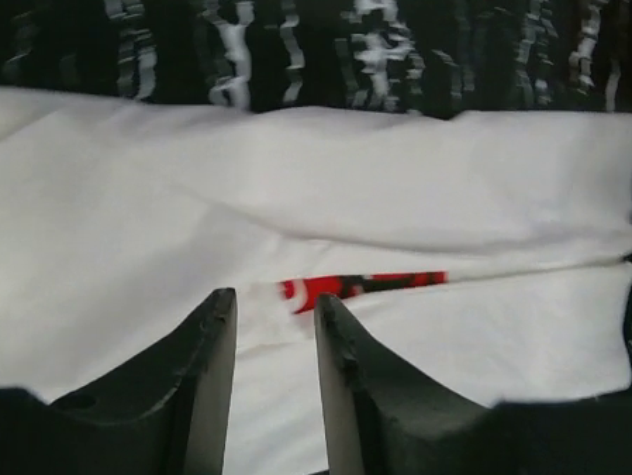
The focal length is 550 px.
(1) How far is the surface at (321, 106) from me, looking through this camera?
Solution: 13.2 in
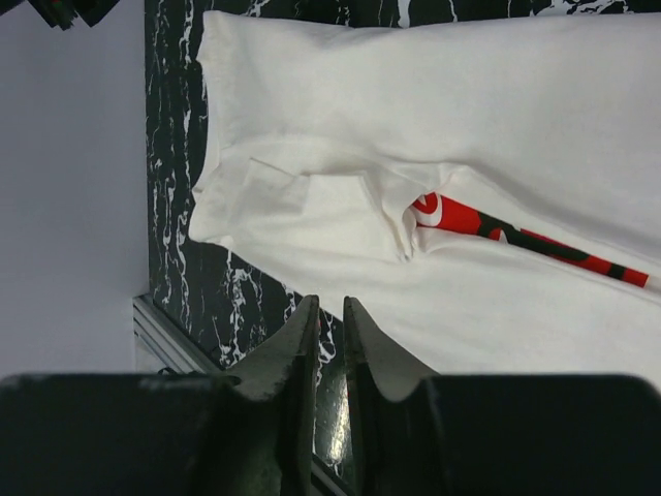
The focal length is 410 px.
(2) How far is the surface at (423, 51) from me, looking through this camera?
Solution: 10.1 in
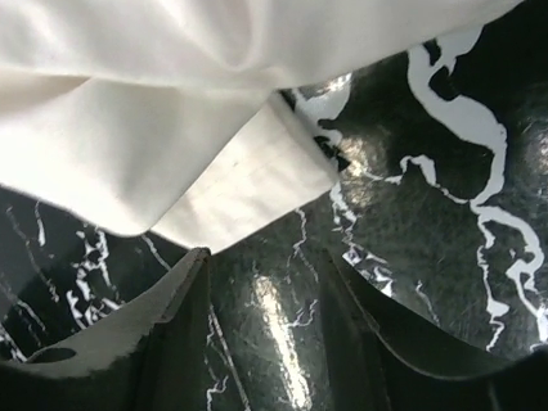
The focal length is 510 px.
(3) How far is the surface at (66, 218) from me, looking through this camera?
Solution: 10.0 in
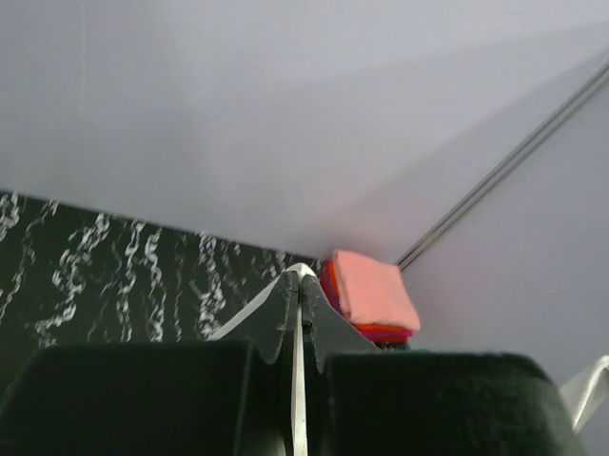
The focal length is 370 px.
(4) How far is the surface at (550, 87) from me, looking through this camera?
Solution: 32.6 in
